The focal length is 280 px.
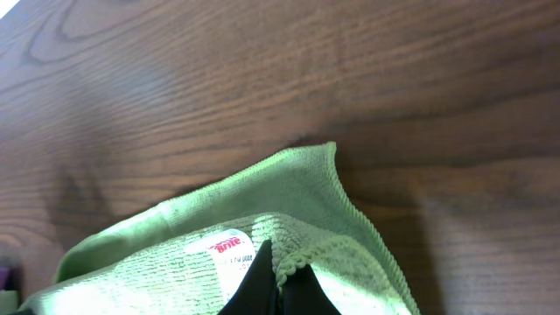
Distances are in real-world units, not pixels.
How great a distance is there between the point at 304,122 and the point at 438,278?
107mm

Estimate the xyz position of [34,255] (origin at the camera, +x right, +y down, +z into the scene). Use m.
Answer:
(-0.283, 0.116, 0.328)

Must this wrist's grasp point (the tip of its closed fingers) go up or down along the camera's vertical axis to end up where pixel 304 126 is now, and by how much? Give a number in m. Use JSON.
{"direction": "up", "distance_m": 0.053}

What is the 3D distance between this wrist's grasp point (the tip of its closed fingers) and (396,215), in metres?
0.080

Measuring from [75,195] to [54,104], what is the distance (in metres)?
0.122

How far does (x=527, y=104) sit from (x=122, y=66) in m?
0.307

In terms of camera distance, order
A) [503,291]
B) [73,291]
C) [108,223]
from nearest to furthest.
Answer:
[503,291] < [73,291] < [108,223]

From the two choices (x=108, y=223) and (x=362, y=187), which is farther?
(x=108, y=223)

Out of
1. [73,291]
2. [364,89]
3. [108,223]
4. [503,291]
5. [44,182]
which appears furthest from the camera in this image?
[44,182]

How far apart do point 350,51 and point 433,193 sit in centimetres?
9.0

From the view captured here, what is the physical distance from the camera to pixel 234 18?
209 millimetres

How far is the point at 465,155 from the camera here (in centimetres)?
13.3

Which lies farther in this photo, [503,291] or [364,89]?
[364,89]

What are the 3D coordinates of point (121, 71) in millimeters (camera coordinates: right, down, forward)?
(-151, -82, 273)

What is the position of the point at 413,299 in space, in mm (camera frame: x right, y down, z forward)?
(67, 70, 138)

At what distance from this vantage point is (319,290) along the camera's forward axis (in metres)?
0.061

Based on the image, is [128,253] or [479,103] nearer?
[479,103]

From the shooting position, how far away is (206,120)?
0.214m

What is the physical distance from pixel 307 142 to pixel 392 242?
0.237 feet

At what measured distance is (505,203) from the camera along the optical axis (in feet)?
0.408

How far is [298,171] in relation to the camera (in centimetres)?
16.6

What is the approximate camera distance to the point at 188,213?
208 mm

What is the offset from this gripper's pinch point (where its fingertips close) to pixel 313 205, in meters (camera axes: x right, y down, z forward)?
(0.021, -0.007, 0.067)

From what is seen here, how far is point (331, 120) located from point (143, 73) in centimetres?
18.5

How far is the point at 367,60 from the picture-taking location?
0.159m

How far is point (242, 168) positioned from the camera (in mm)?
194

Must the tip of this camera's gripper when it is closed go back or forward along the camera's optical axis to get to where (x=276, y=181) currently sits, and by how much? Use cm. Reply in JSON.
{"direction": "forward", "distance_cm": 7.9}
